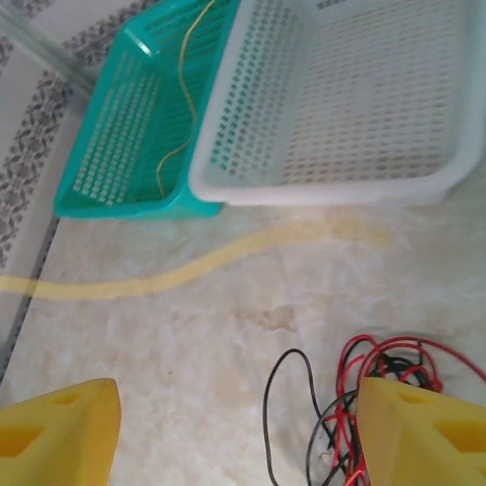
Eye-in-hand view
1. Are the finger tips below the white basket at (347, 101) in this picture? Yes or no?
Yes.
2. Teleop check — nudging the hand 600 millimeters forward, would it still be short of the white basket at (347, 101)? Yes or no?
no
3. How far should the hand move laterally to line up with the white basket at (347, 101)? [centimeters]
Approximately 12.9 centimeters right.
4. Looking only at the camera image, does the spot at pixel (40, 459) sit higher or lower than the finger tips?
The spot at pixel (40, 459) is lower in the camera image.
